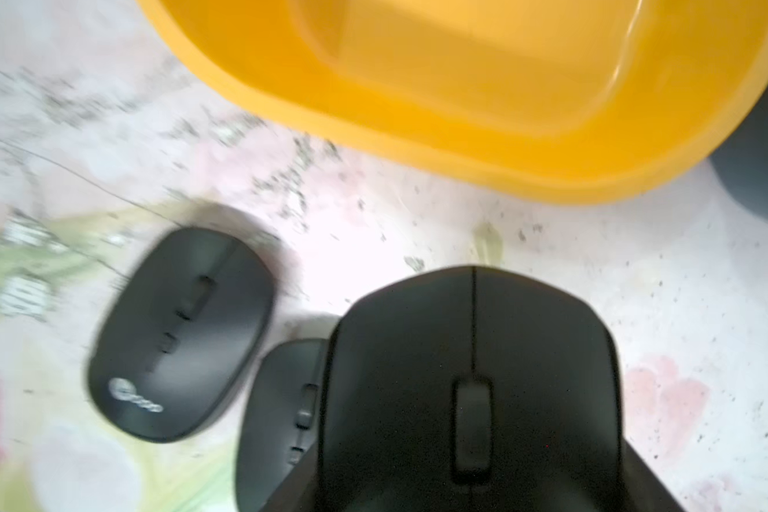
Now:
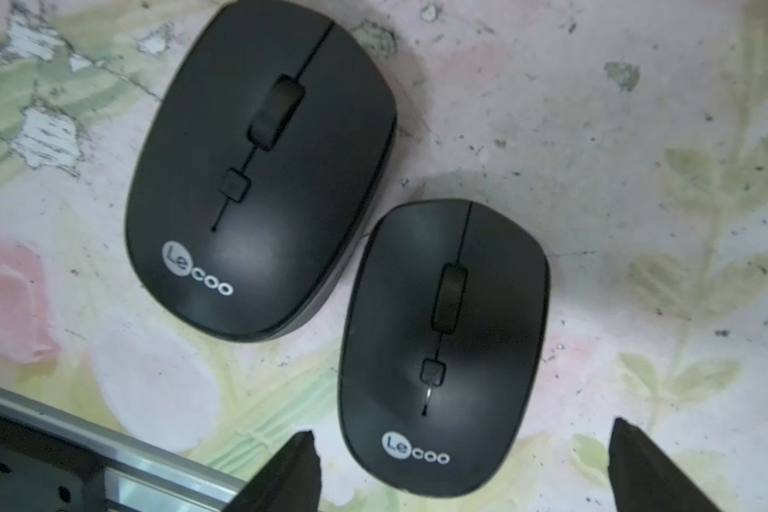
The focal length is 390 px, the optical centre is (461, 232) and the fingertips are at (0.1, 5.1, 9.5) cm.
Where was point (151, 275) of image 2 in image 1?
[99, 399]
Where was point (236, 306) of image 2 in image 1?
[163, 417]
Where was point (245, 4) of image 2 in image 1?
[182, 232]
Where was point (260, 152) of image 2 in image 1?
[184, 321]
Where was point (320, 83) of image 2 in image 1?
[225, 279]
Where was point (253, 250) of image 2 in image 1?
[177, 382]
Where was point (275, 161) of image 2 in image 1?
[194, 326]
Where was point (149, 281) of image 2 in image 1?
[96, 401]
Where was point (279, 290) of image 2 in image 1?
[195, 406]
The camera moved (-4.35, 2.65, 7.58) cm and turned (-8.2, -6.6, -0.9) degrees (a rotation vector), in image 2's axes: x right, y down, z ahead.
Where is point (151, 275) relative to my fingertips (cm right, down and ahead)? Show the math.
Same point in image 1: (99, 399)
Lens distortion: small, but non-square pixels can throw off triangulation
Estimated depth ~ 10.7 cm
Right of the camera = (x - centre x) * depth / focal length = (151 - 461) * 10.7 / 390 = -8.5 cm
Down from the camera = (y - centre y) * depth / focal length = (275 - 232) * 10.7 / 390 = 1.2 cm
Offset = (right, down, depth) - fingertips = (-8.5, 1.2, 10.7) - (0.1, 5.1, 9.5) = (-8.6, -3.9, 1.2) cm
Would closing now pinch that exact spot? no
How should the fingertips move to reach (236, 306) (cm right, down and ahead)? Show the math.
Same point in image 1: (163, 417)
Lens distortion: small, but non-square pixels can throw off triangulation
Estimated depth ~ 10.7 cm
Right of the camera = (x - centre x) * depth / focal length = (236 - 461) * 10.7 / 390 = -6.2 cm
Down from the camera = (y - centre y) * depth / focal length = (306 - 232) * 10.7 / 390 = 2.0 cm
Offset = (right, down, depth) - fingertips = (-6.2, 2.0, 10.7) - (0.1, 5.1, 9.5) = (-6.3, -3.1, 1.2) cm
Would closing now pinch that exact spot? no
